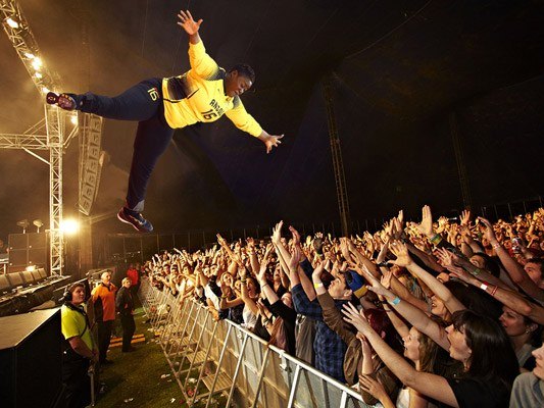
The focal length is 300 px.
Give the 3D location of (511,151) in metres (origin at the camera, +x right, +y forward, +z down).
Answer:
(12.07, 15.19, -2.64)

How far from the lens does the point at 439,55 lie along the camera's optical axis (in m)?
10.6

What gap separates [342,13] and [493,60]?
709 cm

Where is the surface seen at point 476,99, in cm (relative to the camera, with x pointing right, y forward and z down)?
(979, 1449, -502)

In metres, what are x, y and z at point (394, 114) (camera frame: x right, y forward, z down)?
(5.88, 14.52, -4.29)

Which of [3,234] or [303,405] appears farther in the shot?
[3,234]

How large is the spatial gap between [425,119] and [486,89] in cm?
284

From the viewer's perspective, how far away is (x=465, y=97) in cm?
1410

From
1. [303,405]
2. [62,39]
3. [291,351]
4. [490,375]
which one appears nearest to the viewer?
[490,375]

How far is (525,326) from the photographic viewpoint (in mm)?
1959

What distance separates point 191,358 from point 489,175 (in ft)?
58.7

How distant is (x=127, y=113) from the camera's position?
3.64 meters

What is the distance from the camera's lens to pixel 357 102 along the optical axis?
1320 cm

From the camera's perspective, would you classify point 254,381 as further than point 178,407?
No

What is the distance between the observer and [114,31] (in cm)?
647

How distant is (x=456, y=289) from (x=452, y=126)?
15.6m

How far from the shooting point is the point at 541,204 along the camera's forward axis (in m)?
15.3

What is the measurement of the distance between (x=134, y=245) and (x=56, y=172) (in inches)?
255

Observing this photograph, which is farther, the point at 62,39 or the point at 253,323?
the point at 62,39

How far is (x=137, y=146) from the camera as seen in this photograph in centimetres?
438

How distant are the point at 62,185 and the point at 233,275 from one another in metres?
7.86

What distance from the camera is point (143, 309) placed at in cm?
1146

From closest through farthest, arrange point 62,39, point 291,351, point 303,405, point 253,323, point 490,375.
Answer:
point 490,375 → point 303,405 → point 291,351 → point 253,323 → point 62,39
